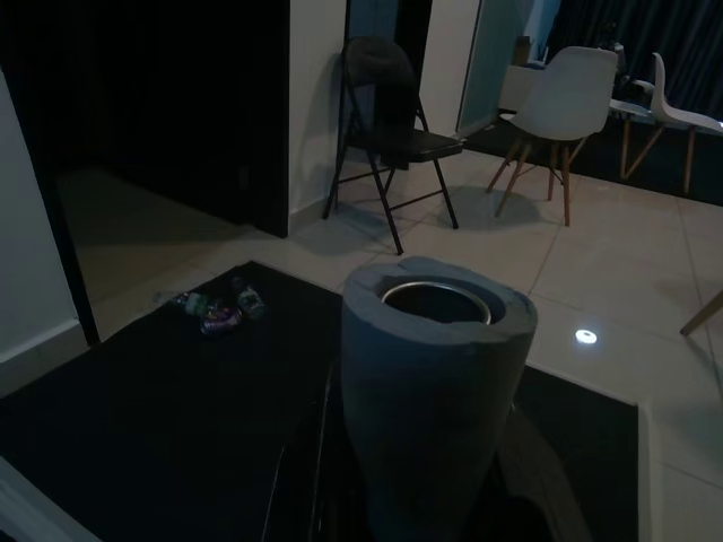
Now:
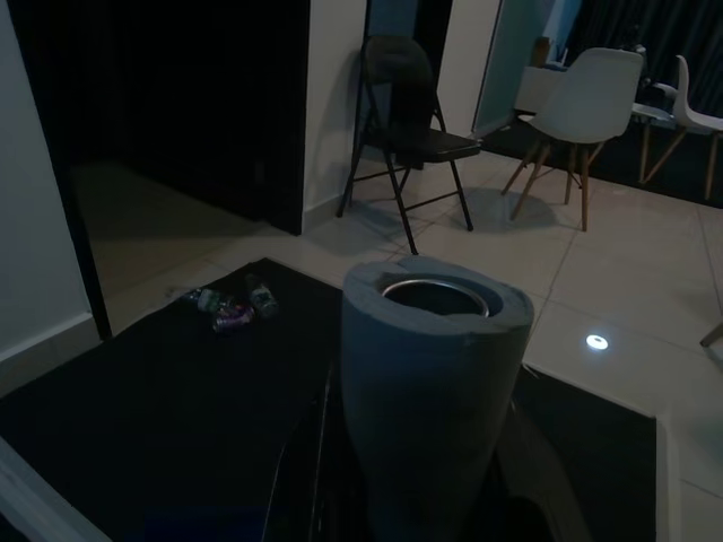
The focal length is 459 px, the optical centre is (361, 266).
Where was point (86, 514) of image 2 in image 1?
[77, 519]
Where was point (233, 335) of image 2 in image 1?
[221, 338]
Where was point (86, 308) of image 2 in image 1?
[73, 315]
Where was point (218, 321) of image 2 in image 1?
[206, 324]
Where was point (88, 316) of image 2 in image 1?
[75, 323]
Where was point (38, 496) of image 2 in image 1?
[28, 503]
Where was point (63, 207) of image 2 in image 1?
[47, 214]
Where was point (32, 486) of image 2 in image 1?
[21, 493]
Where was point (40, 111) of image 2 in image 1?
[20, 119]
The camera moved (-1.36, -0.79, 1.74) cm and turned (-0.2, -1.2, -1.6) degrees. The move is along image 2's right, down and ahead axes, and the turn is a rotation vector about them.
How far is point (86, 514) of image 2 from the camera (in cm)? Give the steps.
In image 1: (77, 519)
Lens distortion: small
Without the rotation = (77, 519) rotated by (0.2, 1.2, 1.6) degrees = (84, 506)
Shift in y = 506 - 514 = -8 px, too small to triangulate
Depth: about 91.6 cm
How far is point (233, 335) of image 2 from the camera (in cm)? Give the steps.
In image 1: (221, 338)
Lens distortion: small
Without the rotation = (221, 338) rotated by (0.2, 1.2, 1.6) degrees = (230, 332)
Shift in x = 230 - 233 = -3 px, too small to triangulate
Depth: about 136.9 cm
